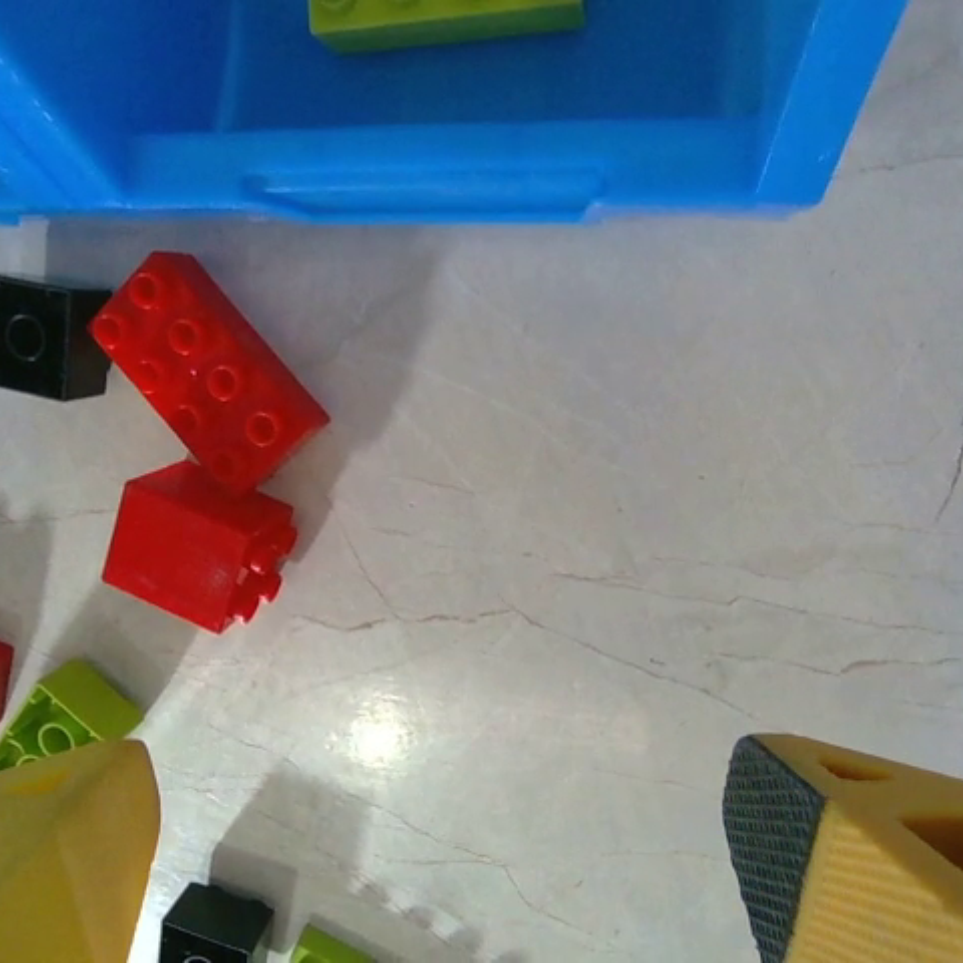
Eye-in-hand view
### Which side should I shove the small black plastic cube brick at (31, 340) from, right or left, so it slides out of the frame across the more distant side edge?
left

### Suppose the image is mirrored top-to-bottom; is the small black plastic cube brick at (31, 340) then positioned lower in it than the lime-green brick at (71, 711)?
yes

### Would the lime-green brick at (71, 711) be in the half of this photo touching the neighbouring image if the neighbour went on the left?
yes

### Does the lime-green brick at (71, 711) lie within pixel columns width / 2 to width?
no

